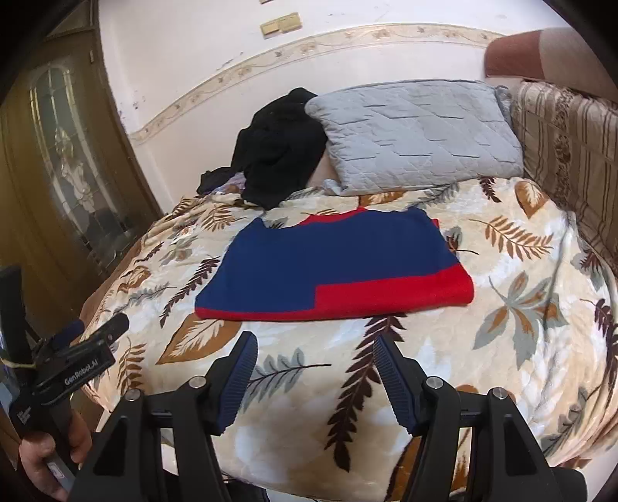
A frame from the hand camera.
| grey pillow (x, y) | (417, 131) |
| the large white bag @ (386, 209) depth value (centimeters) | Not in the image. |
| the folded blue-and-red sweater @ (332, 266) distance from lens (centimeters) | 34.9 |
